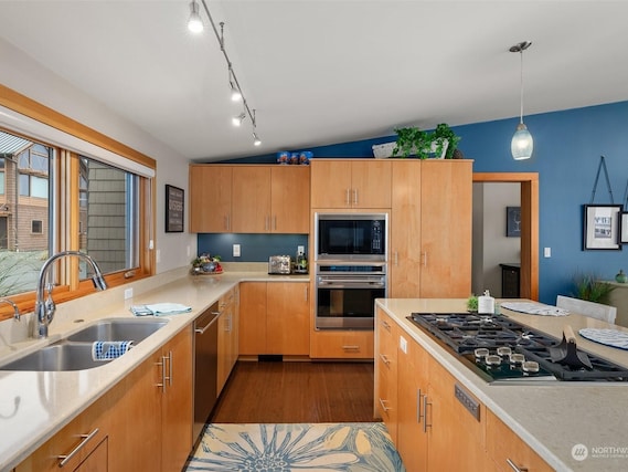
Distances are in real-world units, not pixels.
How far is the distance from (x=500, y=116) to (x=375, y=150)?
146 centimetres

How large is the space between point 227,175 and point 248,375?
2202 millimetres

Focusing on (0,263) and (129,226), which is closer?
(0,263)

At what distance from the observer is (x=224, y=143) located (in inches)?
143

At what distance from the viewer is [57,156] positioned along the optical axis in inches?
77.0

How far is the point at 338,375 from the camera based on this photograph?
3.54m

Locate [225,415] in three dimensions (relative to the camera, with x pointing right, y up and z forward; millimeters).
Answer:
(-679, -1367, 2723)

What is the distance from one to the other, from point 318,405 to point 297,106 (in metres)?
2.42

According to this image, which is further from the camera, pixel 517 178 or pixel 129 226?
pixel 517 178

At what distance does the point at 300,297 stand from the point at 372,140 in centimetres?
211

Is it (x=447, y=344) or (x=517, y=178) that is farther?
(x=517, y=178)

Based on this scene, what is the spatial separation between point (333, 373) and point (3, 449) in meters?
3.09

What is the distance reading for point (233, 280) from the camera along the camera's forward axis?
3735 mm

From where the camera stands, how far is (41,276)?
1.52 metres

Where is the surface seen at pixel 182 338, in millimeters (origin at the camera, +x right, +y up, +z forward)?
(-729, -568, 1960)

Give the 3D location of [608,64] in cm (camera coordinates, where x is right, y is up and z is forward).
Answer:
(243, 141, 307)

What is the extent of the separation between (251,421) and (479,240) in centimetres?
481

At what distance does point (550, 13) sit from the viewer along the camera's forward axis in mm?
2112

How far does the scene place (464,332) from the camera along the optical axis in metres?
1.76

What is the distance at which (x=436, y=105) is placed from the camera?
345cm

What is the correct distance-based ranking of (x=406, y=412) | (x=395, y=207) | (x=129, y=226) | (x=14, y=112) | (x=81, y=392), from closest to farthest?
(x=81, y=392) → (x=14, y=112) → (x=406, y=412) → (x=129, y=226) → (x=395, y=207)

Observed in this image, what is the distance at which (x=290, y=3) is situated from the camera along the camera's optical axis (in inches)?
63.3

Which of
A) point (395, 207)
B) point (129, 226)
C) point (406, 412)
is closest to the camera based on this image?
point (406, 412)
